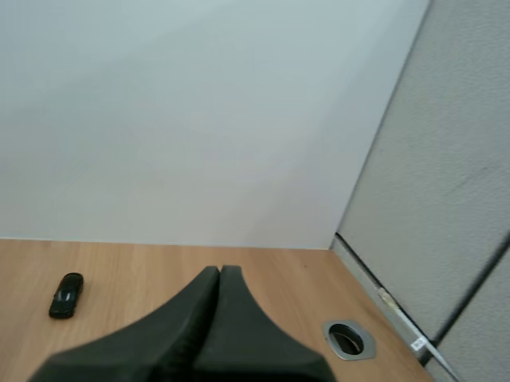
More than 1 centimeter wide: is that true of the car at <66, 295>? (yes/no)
yes
